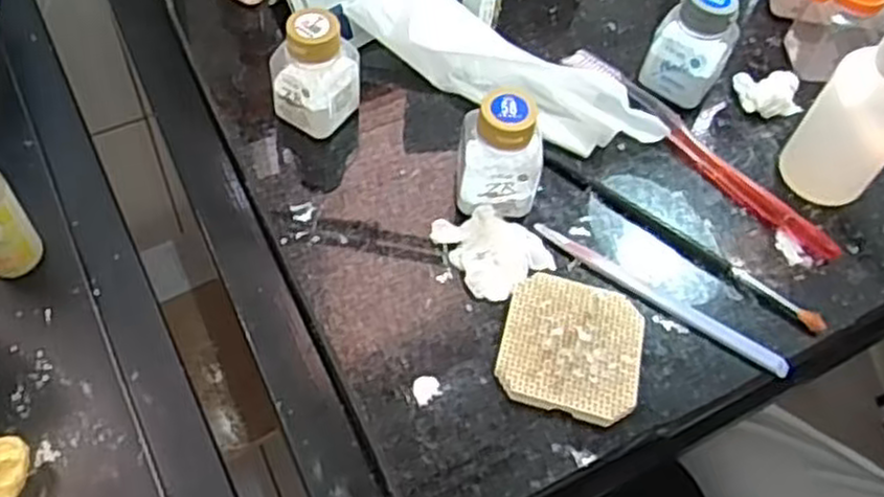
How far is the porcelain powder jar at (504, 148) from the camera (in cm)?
42.8
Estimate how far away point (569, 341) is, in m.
0.386
